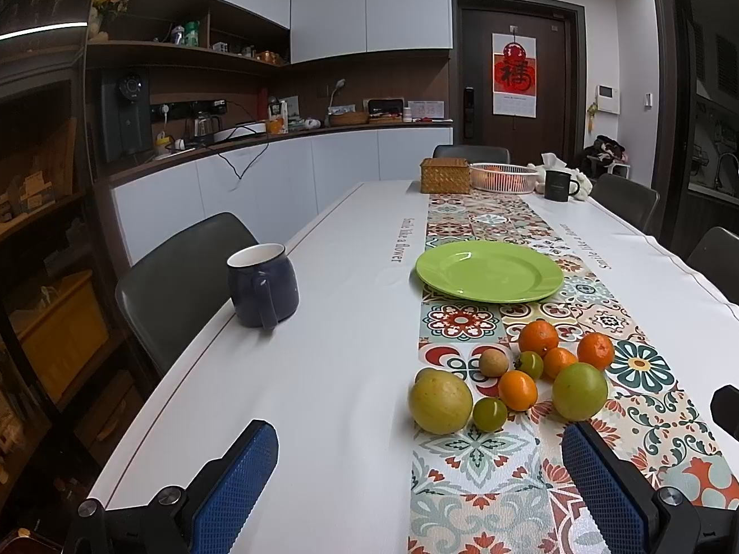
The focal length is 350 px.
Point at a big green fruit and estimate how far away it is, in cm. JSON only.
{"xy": [579, 392], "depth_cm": 25.2}
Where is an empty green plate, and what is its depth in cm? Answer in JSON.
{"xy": [490, 271], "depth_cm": 52.0}
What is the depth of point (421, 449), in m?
0.257
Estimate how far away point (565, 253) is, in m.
0.603
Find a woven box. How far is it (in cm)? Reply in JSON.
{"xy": [445, 175], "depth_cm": 102.1}
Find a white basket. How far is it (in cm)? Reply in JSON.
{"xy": [503, 177], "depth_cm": 103.9}
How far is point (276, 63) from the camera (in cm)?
159.6
